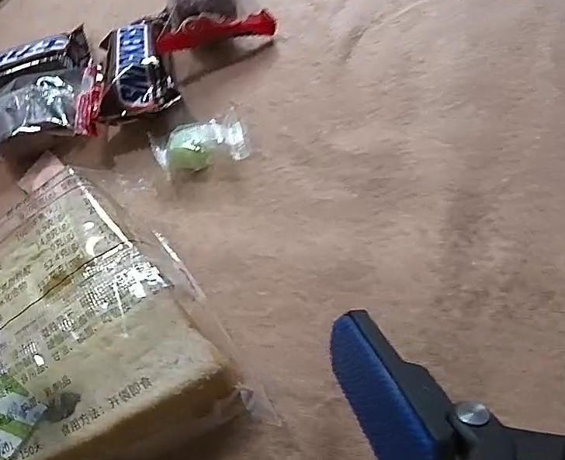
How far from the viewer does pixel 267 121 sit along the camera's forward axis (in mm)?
190

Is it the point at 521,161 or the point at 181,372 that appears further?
the point at 521,161

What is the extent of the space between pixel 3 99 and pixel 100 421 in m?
0.158

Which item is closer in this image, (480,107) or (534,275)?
(534,275)

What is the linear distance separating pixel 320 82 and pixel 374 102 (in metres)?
0.026

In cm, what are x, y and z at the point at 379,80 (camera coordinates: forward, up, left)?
(19.2, 6.0, -4.3)

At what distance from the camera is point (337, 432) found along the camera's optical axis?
12.9 cm

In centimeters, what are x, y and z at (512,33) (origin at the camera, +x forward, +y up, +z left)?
(19.4, 8.5, -11.4)

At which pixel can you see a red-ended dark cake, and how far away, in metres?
(206, 0), 0.199 metres

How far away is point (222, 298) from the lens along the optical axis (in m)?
0.155

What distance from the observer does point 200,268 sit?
0.162m

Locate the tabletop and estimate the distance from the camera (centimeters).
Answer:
[505, 159], 16.4 centimeters

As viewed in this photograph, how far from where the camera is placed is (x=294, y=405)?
0.443ft

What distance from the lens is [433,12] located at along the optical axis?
0.208 m

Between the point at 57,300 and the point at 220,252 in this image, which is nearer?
the point at 57,300

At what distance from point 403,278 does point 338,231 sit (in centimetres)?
2.7

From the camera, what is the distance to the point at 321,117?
0.187 m

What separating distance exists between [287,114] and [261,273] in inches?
2.73

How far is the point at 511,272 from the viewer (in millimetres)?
144
